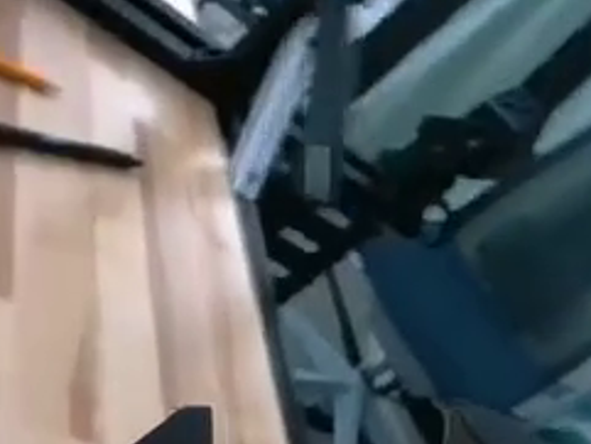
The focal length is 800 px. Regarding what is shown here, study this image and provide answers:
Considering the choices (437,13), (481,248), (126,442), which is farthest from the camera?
(437,13)

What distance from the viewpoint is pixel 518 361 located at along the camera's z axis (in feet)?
6.42

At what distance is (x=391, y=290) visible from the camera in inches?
69.75

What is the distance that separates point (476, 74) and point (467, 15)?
0.669 feet

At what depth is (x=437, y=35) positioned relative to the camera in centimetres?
292.9

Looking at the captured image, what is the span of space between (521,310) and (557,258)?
0.523 ft

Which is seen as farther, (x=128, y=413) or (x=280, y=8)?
(x=280, y=8)

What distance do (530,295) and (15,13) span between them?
1.75m

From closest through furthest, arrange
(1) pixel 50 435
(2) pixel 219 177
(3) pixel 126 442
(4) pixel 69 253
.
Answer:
1. (1) pixel 50 435
2. (3) pixel 126 442
3. (4) pixel 69 253
4. (2) pixel 219 177

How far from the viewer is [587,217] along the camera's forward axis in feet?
6.62

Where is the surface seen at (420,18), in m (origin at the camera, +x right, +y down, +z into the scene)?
(0.461, -0.745, 3.055)

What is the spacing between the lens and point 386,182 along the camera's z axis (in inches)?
32.30

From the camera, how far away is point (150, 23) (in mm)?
644

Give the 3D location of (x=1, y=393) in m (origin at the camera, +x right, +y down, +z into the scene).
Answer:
(-0.124, 0.072, 0.324)

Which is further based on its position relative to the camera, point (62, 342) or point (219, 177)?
point (219, 177)

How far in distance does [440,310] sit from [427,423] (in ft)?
1.96

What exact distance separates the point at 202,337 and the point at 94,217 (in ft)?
0.30

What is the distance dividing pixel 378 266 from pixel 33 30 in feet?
4.36

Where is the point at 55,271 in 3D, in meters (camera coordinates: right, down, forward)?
(-0.123, 0.025, 0.400)

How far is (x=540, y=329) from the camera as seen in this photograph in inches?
79.98

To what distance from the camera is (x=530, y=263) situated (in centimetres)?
207.3

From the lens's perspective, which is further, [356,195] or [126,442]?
[356,195]

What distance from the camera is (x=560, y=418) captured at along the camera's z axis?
2020mm
